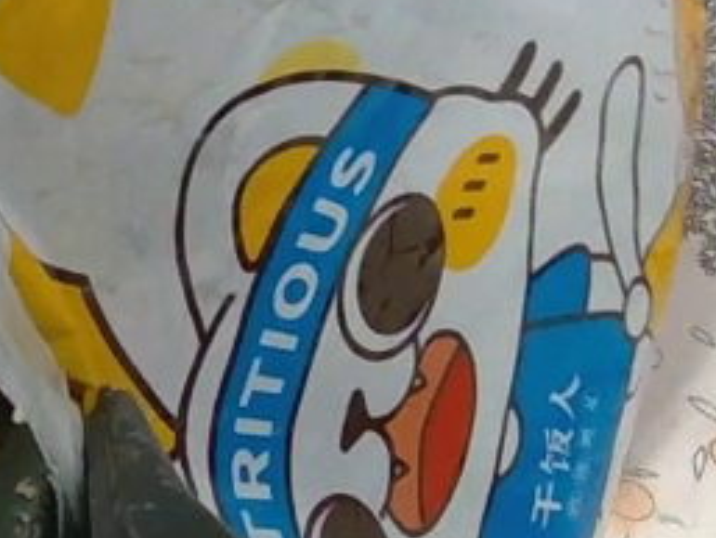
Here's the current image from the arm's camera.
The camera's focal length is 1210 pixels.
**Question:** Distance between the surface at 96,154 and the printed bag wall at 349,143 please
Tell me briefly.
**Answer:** Straight-line distance, the surface at 96,154 to the printed bag wall at 349,143: 46 mm.

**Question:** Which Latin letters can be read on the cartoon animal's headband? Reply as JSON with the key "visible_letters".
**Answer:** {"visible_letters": "TRITIOUS"}

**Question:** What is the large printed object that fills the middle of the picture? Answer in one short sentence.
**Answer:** It is a bag.

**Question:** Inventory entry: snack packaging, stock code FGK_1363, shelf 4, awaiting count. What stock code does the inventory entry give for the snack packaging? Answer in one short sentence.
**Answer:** The stock code is FGK_1363.

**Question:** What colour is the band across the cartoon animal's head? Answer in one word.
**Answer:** Blue

